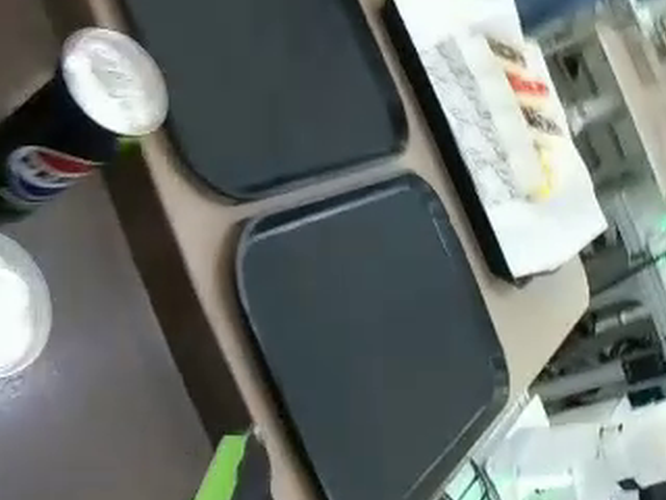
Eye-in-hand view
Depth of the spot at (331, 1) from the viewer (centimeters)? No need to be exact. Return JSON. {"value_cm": 74}
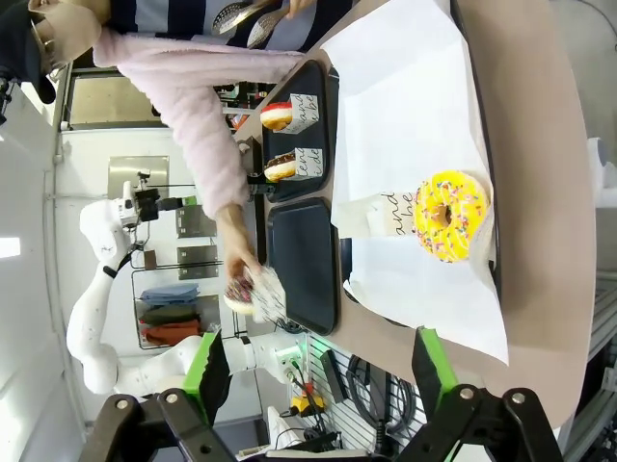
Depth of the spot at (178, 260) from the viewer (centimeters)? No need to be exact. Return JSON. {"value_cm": 407}
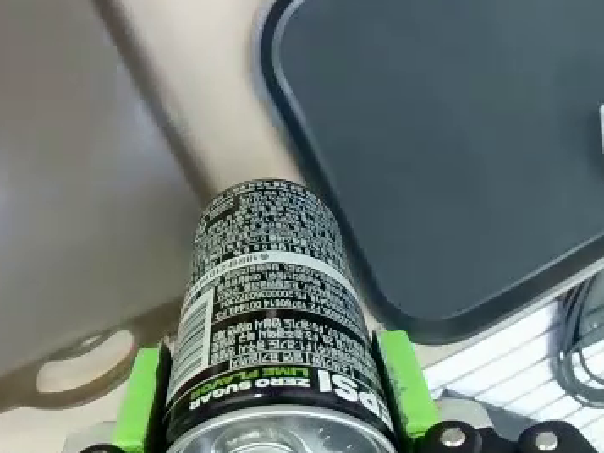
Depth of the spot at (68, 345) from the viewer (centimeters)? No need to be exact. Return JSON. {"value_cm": 41}
